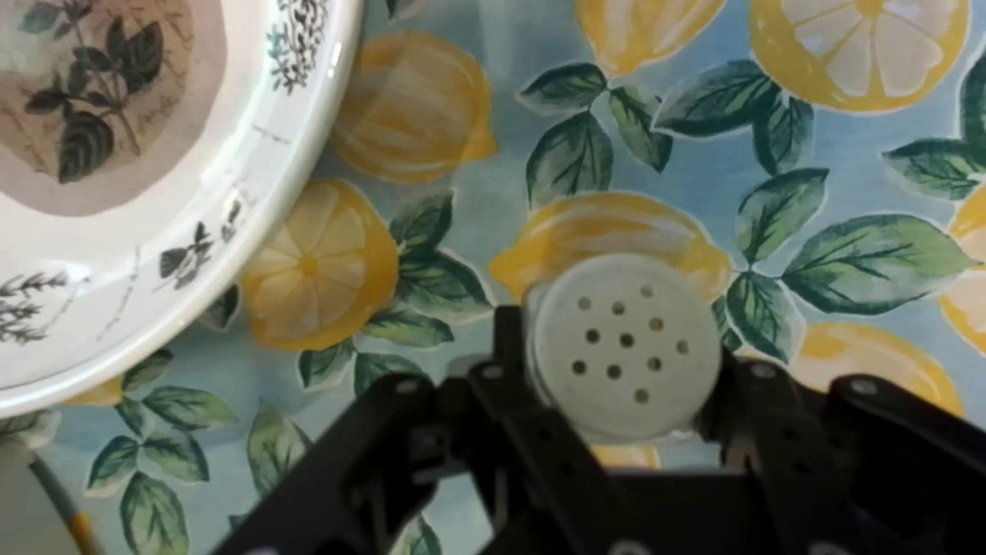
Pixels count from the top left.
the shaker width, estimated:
4.7 centimetres
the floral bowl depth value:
18.5 centimetres
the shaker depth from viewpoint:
13.6 centimetres
